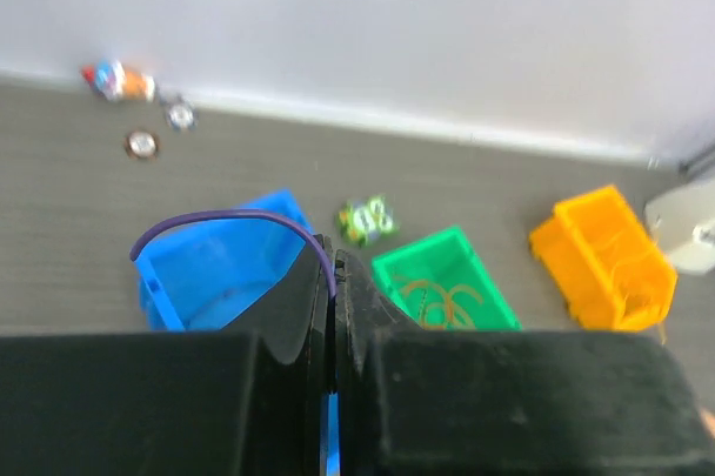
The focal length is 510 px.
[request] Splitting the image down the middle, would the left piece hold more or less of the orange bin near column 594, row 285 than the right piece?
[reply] less
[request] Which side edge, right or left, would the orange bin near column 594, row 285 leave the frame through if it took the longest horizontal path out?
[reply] left
